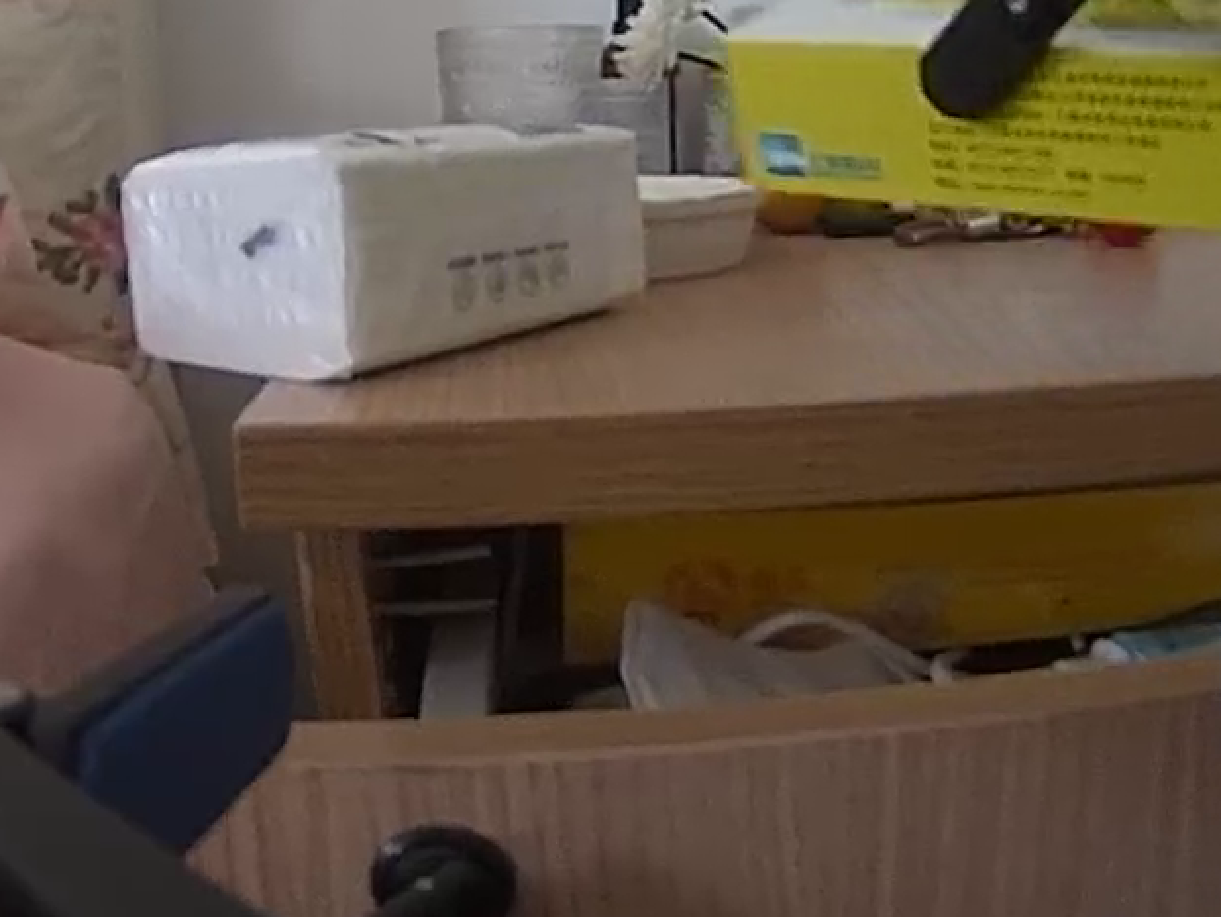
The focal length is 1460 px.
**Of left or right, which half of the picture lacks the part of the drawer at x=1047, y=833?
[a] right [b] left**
[b] left

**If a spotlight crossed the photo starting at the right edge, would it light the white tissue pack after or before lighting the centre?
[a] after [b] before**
[a] after

